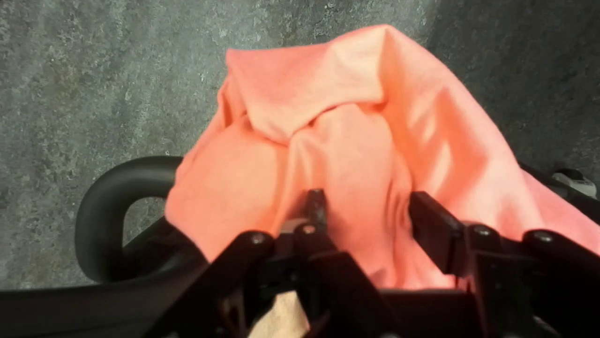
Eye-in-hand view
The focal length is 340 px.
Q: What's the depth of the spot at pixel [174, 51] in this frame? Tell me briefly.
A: Estimated at 0.873 m.
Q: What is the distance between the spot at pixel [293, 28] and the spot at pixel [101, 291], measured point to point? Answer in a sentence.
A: The distance is about 0.778 m.
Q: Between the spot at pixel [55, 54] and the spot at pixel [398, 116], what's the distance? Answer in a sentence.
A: It's about 1.042 m.
